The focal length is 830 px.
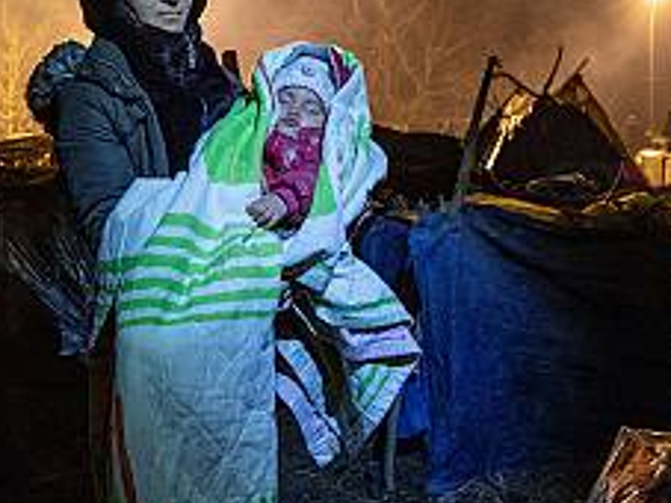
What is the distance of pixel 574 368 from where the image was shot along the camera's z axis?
432cm

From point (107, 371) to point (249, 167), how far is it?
696 millimetres

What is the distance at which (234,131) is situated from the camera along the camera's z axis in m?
2.13

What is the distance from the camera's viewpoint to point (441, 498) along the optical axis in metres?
4.05

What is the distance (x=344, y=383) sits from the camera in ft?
9.63

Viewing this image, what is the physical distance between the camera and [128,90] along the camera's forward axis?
2.21m

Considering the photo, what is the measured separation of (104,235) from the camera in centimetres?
209

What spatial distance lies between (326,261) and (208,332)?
592mm

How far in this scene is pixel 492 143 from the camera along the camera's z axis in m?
11.1

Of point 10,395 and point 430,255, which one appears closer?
point 430,255

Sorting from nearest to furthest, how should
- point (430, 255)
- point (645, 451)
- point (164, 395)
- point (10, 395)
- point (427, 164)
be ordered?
point (645, 451) < point (164, 395) < point (430, 255) < point (10, 395) < point (427, 164)

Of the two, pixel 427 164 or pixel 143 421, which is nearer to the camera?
pixel 143 421

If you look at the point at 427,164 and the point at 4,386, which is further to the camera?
the point at 427,164

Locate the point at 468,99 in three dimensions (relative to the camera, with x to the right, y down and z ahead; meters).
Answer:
(5.78, -6.94, 39.84)

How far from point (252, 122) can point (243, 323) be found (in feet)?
1.71

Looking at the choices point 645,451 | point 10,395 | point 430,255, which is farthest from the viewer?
point 10,395

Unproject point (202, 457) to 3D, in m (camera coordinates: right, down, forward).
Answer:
(-0.35, 0.53, 2.11)

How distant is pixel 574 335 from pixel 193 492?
2669 millimetres

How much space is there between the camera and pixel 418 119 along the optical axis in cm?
3907

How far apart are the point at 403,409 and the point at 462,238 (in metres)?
0.88

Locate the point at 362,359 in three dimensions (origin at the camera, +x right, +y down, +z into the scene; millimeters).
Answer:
(75, 362, 2826)

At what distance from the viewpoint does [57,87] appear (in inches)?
90.2

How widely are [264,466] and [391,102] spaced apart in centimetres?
3854
